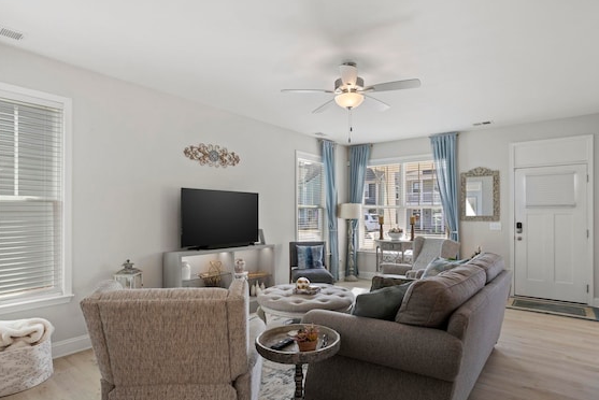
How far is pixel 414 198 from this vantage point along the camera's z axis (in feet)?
21.5

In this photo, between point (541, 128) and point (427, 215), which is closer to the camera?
point (541, 128)

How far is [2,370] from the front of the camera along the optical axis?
2655 millimetres

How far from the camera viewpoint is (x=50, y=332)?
2.96 m

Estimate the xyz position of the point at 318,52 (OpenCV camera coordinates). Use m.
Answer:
(0.17, -1.24, 3.08)

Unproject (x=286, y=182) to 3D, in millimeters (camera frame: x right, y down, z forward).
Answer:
(-201, -282, 5869)

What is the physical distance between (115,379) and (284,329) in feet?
2.88

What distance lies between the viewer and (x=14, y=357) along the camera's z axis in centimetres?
271

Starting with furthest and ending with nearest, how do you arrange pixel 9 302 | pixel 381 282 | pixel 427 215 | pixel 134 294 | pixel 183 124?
1. pixel 427 215
2. pixel 183 124
3. pixel 9 302
4. pixel 381 282
5. pixel 134 294

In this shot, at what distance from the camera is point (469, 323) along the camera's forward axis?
187cm

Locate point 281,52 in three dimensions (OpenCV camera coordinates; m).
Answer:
(-0.15, -1.24, 3.09)

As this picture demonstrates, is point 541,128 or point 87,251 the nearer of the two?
point 87,251

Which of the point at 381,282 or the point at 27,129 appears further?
the point at 27,129

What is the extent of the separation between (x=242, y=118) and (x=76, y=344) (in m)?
3.27

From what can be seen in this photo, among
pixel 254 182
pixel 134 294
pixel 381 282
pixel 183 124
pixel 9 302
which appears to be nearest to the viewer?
pixel 134 294

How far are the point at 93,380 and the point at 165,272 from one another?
1.41m

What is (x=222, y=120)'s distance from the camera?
4891 mm

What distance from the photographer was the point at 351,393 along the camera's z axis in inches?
82.8

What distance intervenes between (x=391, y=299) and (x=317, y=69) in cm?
228

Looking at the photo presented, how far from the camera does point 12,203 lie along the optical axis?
318 centimetres

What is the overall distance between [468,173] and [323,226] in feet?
8.66

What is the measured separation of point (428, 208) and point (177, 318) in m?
5.52

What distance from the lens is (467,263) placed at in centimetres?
281
